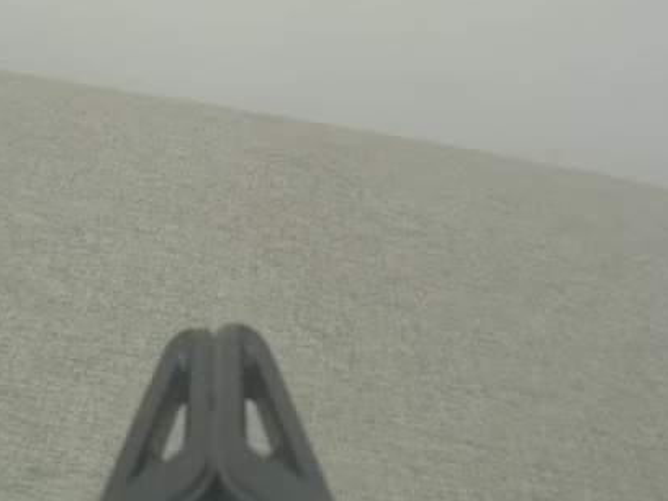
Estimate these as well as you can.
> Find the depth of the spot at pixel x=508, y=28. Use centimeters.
Estimated at 65.6 centimeters.
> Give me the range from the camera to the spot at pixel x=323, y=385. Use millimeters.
275 millimeters, roughly.
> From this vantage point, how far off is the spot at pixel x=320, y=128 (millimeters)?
About 500 millimeters from the camera.
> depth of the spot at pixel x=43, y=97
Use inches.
18.0 inches, roughly.
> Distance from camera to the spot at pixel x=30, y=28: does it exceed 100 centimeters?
No.
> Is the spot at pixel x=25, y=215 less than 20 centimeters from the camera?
No.
